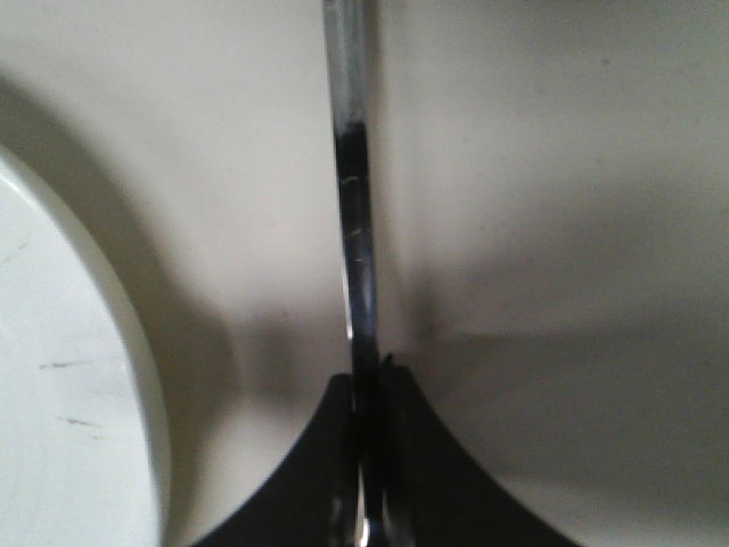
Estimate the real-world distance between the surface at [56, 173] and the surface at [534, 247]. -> About 0.107 m.
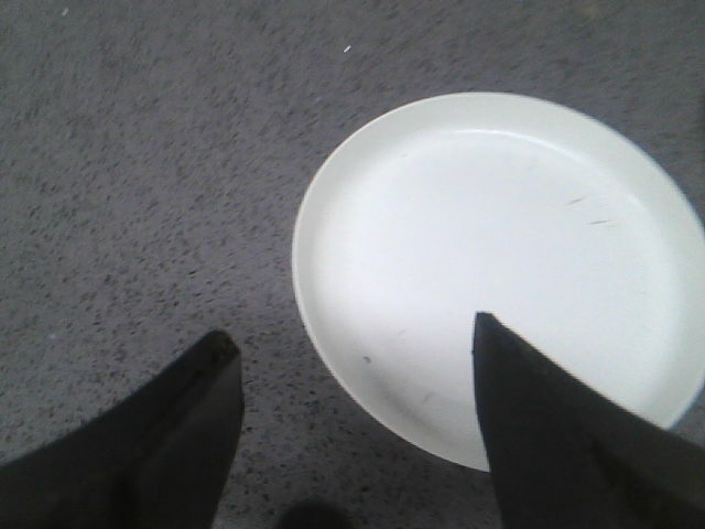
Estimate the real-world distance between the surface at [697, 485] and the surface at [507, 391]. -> About 0.041 m.
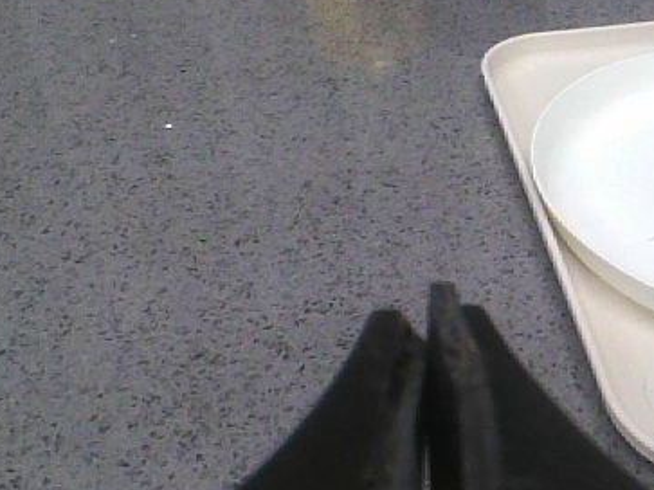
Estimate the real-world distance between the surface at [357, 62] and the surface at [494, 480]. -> About 0.404 m.
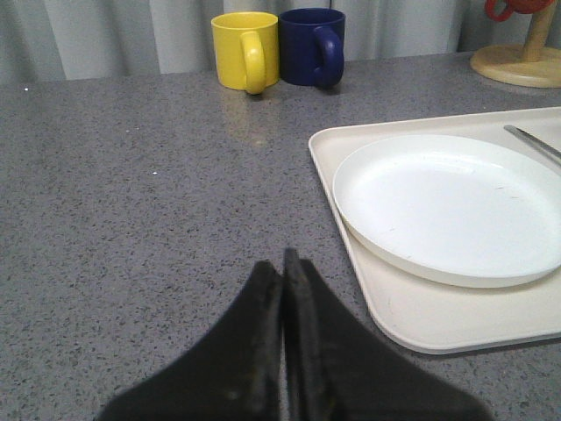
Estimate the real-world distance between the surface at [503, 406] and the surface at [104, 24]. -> About 0.629 m.
